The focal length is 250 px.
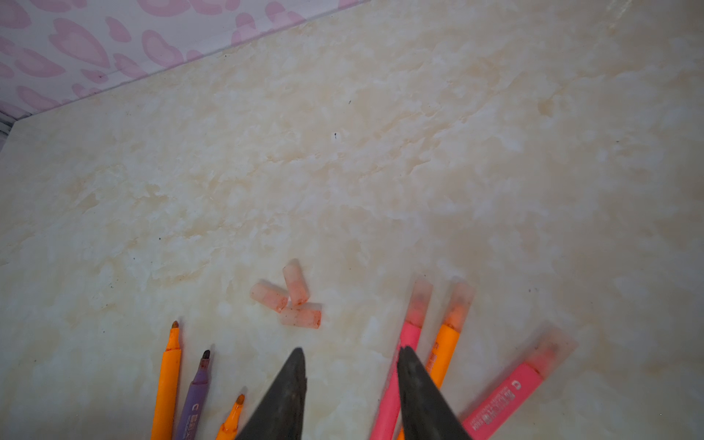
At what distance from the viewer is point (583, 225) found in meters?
0.210

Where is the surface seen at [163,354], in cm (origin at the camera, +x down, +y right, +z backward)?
(12.2, -18.3, -24.2)

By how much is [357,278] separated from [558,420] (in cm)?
17.4

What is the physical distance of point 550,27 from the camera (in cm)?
28.2

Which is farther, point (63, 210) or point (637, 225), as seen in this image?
point (63, 210)

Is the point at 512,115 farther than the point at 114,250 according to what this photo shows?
No

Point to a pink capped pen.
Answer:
[409,335]

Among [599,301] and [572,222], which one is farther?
[572,222]

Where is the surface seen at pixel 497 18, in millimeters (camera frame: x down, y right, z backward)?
(-233, 181, -303)

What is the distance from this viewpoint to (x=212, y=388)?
234mm

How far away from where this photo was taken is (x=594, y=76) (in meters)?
0.251

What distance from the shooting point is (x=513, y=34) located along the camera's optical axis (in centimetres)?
29.0

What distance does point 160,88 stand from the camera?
0.414 metres

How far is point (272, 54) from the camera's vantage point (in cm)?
37.7

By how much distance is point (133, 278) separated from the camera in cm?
29.7

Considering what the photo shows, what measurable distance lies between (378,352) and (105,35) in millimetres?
610

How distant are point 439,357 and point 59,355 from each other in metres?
0.420

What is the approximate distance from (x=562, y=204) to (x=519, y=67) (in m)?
0.156
